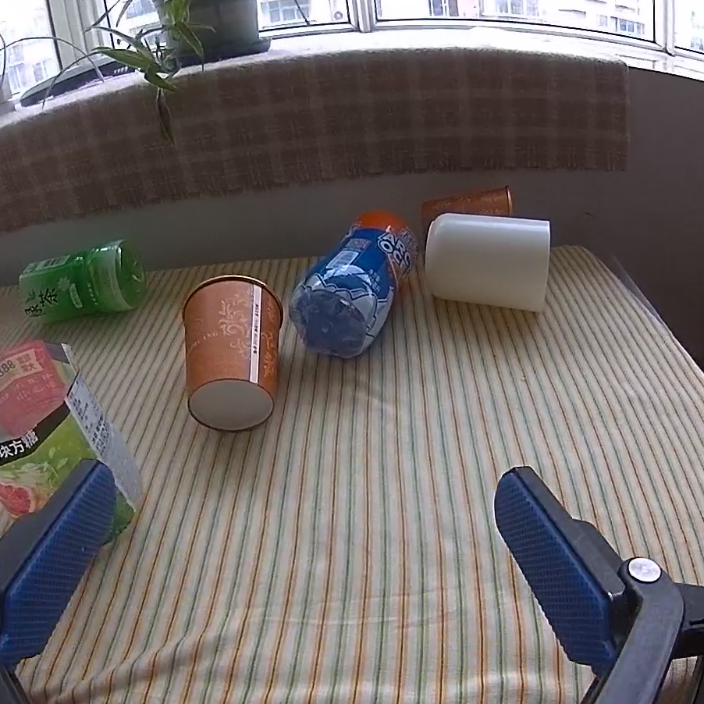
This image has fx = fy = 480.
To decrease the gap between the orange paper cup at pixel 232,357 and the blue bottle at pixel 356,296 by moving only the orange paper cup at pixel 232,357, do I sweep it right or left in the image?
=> Right.
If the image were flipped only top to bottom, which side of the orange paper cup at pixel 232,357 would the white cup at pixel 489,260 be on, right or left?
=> Right.
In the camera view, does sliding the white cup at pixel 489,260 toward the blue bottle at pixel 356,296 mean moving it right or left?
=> Left.
